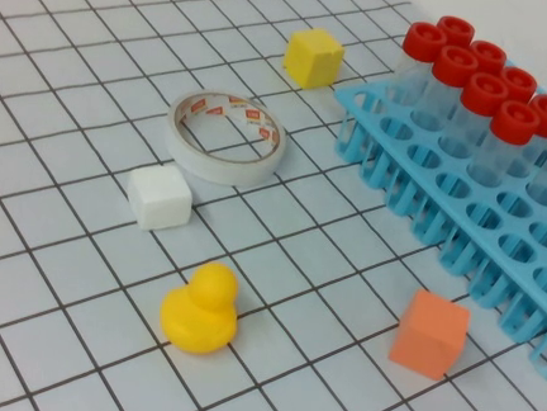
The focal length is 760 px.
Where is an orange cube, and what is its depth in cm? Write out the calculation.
Pixel: (428, 332)
Opposite edges: (414, 370), (448, 301)
Span in pixels = √((448 - 414)² + (370 - 301)²) = 77 px
Real span ≈ 4.9 cm
Depth = focal length × real span / span in pixels = 760 × 4.9 / 77 = 48.4 cm
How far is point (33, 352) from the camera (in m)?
0.435
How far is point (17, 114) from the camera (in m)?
0.571
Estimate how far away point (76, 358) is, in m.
0.439
